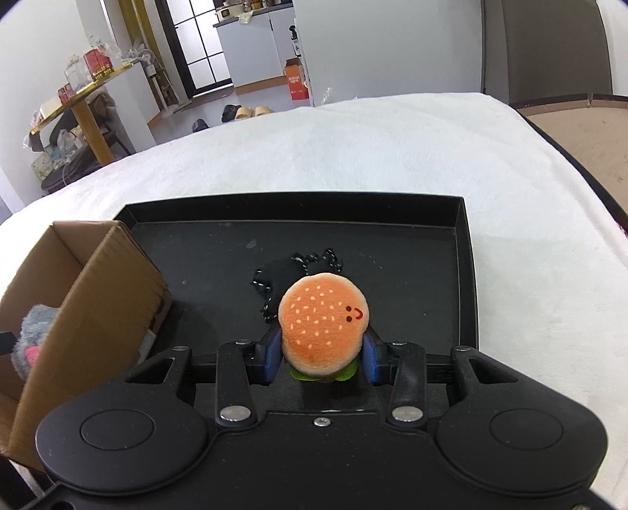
Compared with the orange box at 293,70, is the black tray at 404,248 on the right or the left in the picture?
Answer:
Right.
For moving the orange box at 293,70 to the plush hamburger at 324,310, state the direction in the image: up or down.
Answer:
Down.
Does sliding the orange box at 293,70 across to the plush hamburger at 324,310 bring it closer to the camera or take it farther from the camera?
Answer:
Closer.
Does the plush hamburger at 324,310 have a width below 2cm?
Answer:
No.
The orange box at 293,70 is fixed. To meet it, should the black tray at 404,248 go farther from the camera or closer to the camera? Reply with one of those two words.
Answer:
Farther.
Picture-wise, is the black tray at 404,248 up or down from the orange box at 293,70?
Answer:
Down.
